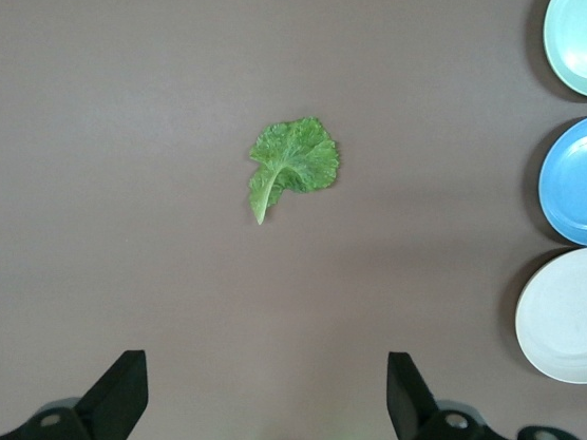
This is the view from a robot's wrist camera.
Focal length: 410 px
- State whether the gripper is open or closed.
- The gripper is open, with a wide gap between its two fingers.
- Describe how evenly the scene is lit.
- The lighting is soft and fairly even, with gentle shadows beside the objects.
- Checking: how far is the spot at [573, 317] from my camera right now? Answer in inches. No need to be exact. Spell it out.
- twenty-six inches
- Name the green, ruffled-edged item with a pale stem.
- A lettuce leaf
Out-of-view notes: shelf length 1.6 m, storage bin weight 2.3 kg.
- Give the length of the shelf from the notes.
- The shelf is 1.6 m long.
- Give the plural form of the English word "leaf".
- The plural of "leaf" is "leaves".
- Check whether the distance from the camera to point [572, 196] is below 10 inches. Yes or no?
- no
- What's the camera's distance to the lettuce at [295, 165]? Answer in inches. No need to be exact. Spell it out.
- twenty-four inches
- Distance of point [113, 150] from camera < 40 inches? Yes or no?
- yes
